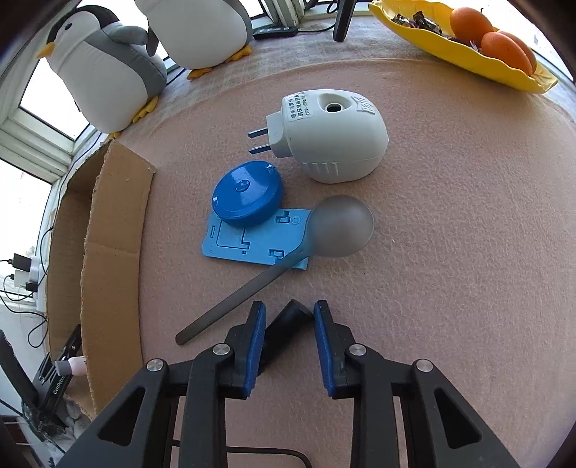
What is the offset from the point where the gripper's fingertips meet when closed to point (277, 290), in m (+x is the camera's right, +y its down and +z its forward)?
(-0.008, -0.011, 0.007)

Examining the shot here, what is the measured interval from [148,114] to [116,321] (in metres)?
0.31

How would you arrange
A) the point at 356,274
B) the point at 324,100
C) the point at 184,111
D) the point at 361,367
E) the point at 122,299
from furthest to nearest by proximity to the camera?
the point at 184,111 > the point at 122,299 > the point at 356,274 > the point at 324,100 > the point at 361,367

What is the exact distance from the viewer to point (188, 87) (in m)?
0.23

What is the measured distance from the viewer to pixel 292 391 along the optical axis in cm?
12.0

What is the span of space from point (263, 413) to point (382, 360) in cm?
9.9

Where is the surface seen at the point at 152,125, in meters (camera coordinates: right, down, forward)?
(-0.193, -0.176, 0.233)

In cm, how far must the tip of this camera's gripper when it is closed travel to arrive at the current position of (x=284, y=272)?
2.4

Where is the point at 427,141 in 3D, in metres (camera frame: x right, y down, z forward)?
(0.102, -0.081, 0.127)

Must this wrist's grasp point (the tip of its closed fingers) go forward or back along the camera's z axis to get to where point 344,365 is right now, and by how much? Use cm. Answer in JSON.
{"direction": "back", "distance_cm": 5.5}

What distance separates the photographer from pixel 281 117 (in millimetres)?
109

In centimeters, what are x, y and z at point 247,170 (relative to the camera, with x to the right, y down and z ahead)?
(-2.8, -5.5, 14.4)

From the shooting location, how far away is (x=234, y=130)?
177mm

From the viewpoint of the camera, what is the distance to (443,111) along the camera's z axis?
4.98 inches

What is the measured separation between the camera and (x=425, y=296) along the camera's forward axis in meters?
0.11

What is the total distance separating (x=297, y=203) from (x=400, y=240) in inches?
2.74

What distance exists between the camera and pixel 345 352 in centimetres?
7.9

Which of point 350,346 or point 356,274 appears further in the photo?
point 356,274

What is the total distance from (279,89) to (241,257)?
0.17 meters

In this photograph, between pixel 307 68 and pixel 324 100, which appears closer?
pixel 324 100

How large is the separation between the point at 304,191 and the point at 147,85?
32.0 centimetres

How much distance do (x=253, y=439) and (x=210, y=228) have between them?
162 millimetres

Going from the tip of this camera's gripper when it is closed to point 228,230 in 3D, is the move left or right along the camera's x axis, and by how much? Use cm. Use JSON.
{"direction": "left", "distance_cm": 4.3}

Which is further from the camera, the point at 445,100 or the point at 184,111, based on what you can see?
the point at 184,111

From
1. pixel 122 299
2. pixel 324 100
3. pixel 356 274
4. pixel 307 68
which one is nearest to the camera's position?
pixel 324 100

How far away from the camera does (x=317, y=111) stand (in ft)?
0.32

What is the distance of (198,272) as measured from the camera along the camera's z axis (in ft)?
0.51
